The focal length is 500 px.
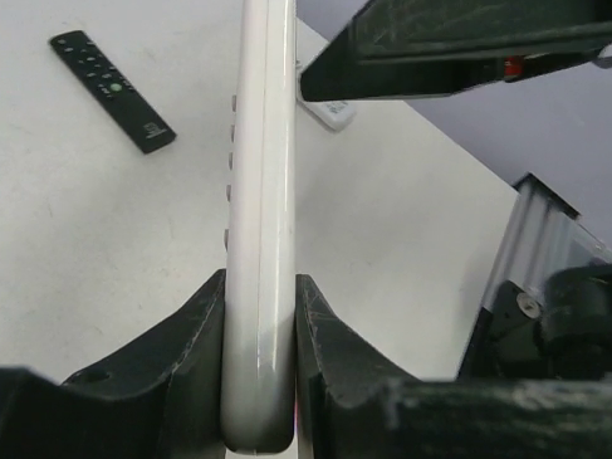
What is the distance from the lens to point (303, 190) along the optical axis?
51.8 cm

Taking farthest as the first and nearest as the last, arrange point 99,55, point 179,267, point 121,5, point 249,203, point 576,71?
1. point 576,71
2. point 121,5
3. point 99,55
4. point 179,267
5. point 249,203

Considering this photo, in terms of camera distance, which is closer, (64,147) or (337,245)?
(64,147)

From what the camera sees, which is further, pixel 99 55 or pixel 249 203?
pixel 99 55

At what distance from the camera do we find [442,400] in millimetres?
33

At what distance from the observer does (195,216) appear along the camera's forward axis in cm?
44.6

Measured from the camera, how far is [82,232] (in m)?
0.393

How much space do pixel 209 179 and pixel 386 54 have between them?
349mm

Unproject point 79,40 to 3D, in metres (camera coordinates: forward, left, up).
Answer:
(0.474, 0.224, 0.187)

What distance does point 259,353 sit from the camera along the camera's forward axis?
8.5 cm

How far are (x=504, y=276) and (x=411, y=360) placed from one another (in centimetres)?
19.1

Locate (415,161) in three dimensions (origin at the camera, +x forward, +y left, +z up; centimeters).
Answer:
(62.5, -13.6, 8.5)

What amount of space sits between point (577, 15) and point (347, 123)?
1.480ft

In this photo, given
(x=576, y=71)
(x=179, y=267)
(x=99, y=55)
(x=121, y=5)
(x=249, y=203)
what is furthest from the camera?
(x=576, y=71)

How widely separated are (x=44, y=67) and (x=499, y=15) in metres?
0.446

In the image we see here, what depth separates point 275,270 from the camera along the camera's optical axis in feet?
0.381

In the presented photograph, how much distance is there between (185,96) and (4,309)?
0.279 meters

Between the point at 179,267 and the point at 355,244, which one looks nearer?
the point at 179,267

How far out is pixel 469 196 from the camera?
2.087 feet

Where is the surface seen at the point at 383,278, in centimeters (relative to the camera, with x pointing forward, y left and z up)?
(50.6, -7.8, -4.9)

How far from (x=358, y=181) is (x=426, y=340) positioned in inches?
7.33

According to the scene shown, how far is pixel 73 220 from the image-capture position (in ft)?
1.295

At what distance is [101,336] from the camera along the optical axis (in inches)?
14.16
